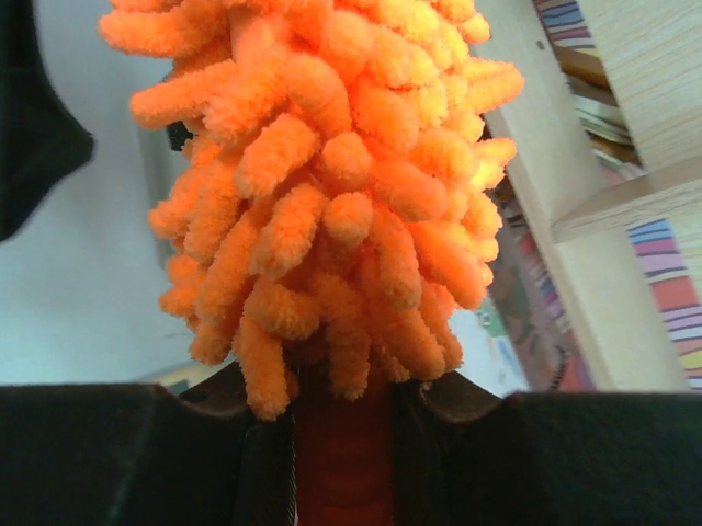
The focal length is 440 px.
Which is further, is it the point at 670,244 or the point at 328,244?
the point at 670,244

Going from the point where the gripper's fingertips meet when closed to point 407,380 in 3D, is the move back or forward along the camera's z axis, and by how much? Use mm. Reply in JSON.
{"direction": "back", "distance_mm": 63}

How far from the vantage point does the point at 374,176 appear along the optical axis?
0.08 metres

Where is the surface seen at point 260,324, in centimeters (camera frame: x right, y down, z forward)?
(-1.7, 1.1, 8.0)

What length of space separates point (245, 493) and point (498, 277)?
387 mm

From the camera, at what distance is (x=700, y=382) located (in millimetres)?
603

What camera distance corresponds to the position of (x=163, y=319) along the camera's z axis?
339mm

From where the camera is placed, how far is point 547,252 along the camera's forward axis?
10.13 inches

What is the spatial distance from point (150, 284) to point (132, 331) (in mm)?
39

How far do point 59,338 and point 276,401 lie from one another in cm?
28.7

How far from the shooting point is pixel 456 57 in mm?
91

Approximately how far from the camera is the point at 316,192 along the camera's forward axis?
7.9cm

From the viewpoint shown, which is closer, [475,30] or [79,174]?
[475,30]

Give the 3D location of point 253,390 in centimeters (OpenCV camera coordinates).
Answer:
(-1.6, 2.1, 7.3)

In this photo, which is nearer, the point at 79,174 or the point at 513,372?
the point at 79,174

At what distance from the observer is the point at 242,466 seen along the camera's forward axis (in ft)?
0.19

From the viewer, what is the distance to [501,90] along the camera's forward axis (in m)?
0.10

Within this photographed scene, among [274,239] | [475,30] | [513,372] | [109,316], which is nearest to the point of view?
[274,239]

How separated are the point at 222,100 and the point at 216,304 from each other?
0.04m

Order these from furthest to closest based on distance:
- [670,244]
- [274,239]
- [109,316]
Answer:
[670,244], [109,316], [274,239]

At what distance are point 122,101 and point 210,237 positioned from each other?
353 mm

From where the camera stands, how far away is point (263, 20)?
7.7 cm

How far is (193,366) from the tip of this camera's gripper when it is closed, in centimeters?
22.6

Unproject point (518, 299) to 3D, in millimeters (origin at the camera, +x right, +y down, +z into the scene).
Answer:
(166, 32, 428)

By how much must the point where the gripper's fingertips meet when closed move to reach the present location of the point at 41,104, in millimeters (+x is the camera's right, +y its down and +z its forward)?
(-113, -78, 11)

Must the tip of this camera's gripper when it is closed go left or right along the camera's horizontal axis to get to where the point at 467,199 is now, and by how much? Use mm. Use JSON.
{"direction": "right", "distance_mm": 27}
